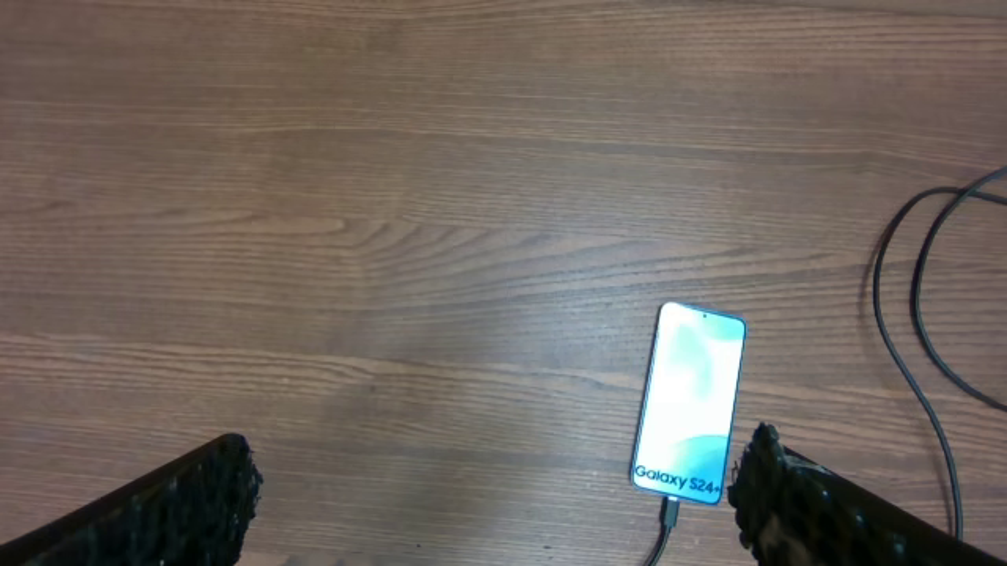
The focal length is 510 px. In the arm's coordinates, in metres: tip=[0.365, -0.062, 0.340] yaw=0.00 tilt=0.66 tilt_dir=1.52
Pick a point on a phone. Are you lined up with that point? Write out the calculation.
Phone: pixel (686, 414)
Spot straight below the gripper: (488, 407)
Error right in the image ~ 0.167 m
Error up in the image ~ -0.006 m
Image right, in the arm's axes = (cos(yaw), sin(yaw)) = (cos(0.00), sin(0.00)) = (1.000, 0.000)
Image up, in the arm's axes = (-sin(yaw), cos(yaw)) = (0.000, 1.000)
Move = error right * image right + error up * image up = 0.167 * (1.000, 0.000) + (-0.006) * (0.000, 1.000) = (0.167, -0.006) m
New position = tip + move = (0.365, -0.062) + (0.167, -0.006) = (0.532, -0.068) m
Distance to move = sqrt(0.167**2 + (-0.006)**2) = 0.167 m
Lined up (within 0.02 m)? 0.167 >= 0.02, so no
